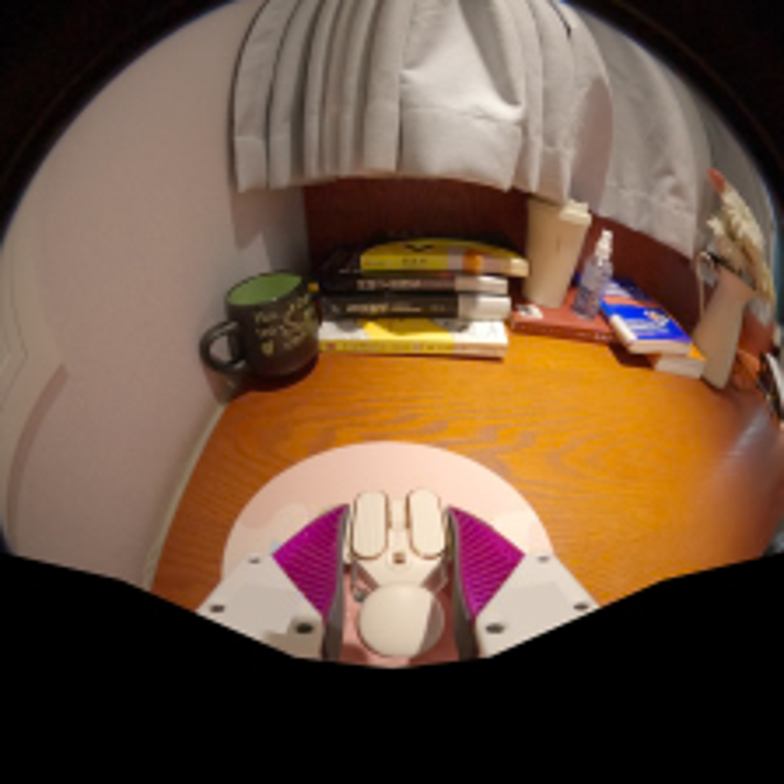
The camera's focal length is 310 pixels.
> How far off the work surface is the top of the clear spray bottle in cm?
15.3 centimetres
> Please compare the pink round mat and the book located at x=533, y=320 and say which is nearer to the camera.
the pink round mat
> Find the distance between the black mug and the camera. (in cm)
25.3 centimetres
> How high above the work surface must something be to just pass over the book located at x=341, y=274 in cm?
7.5 centimetres
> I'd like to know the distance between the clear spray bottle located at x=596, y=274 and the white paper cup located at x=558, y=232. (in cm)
7.9 centimetres
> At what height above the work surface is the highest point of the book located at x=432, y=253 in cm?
9.6 centimetres
